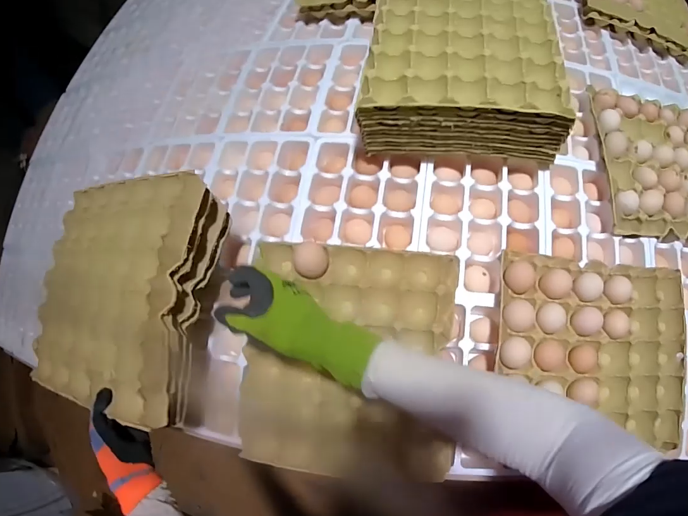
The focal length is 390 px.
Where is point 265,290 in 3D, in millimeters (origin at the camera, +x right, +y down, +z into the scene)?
(-76, 30, 365)

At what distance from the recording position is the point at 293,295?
360 mm

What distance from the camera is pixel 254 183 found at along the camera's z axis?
62.4 centimetres

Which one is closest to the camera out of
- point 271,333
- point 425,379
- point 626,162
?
point 425,379

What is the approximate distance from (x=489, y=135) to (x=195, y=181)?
385 millimetres

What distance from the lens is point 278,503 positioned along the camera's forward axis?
3.869 ft

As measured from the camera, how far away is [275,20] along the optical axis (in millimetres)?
746

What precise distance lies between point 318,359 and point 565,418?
21.1 centimetres

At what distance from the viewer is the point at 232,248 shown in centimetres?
59.4

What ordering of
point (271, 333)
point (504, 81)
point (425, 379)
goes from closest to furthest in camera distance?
point (425, 379), point (271, 333), point (504, 81)

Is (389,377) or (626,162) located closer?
(389,377)

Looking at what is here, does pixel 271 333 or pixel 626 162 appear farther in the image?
pixel 626 162

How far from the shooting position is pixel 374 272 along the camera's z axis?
0.489 meters

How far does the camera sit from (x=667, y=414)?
0.360 metres

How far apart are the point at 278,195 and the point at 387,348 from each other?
0.375 meters

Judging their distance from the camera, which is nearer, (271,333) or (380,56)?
(271,333)

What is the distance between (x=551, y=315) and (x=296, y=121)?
0.516m

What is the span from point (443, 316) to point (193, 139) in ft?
1.799

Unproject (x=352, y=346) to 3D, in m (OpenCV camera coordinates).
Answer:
(0.006, 0.076, 0.332)

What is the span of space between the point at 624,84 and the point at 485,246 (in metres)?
0.456

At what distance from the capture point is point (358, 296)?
1.609 ft

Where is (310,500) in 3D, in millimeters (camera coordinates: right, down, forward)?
(-157, 819, 1148)

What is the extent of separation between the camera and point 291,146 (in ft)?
2.058
